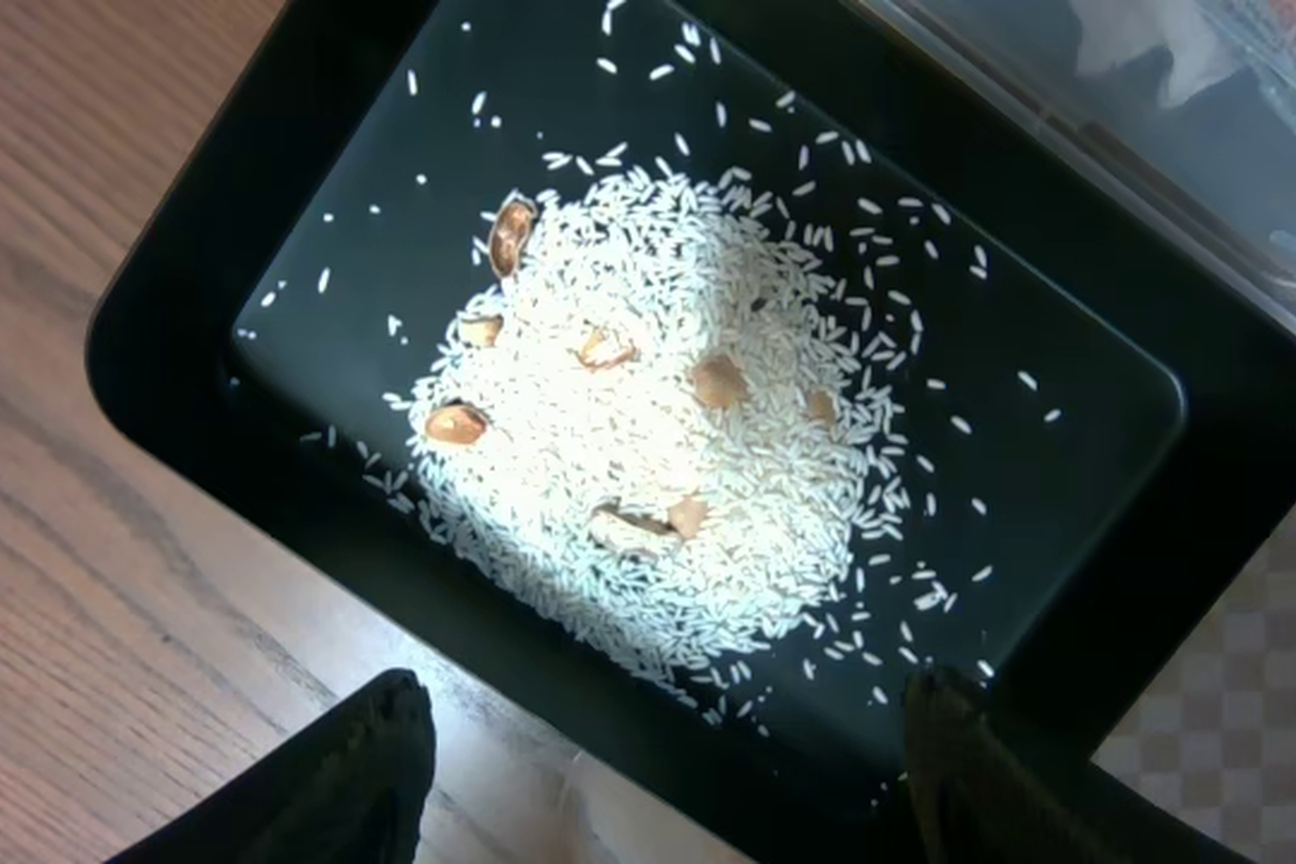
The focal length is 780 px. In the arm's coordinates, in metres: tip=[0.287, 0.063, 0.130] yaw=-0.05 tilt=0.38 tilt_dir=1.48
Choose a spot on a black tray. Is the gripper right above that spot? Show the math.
Black tray: pixel (1138, 493)
Where the gripper would land: (651, 511)
Error right in the picture ≈ 0.146 m
Error up in the picture ≈ 0.006 m
Picture right, in the arm's axes = (cos(yaw), sin(yaw)) = (cos(-0.05), sin(-0.05)) = (0.999, -0.050)
Picture up, in the arm's axes = (-sin(yaw), cos(yaw)) = (0.050, 0.999)
Move = error right * picture right + error up * picture up = 0.146 * (0.999, -0.050) + 0.006 * (0.050, 0.999) = (0.146, -0.001) m
Goal = tip + move = (0.287, 0.063) + (0.146, -0.001) = (0.433, 0.062) m
Distance to move = sqrt(0.146^2 + (-0.001)^2) = 0.146 m
Lined up (within 0.02 m)? 0.146 >= 0.02, so no
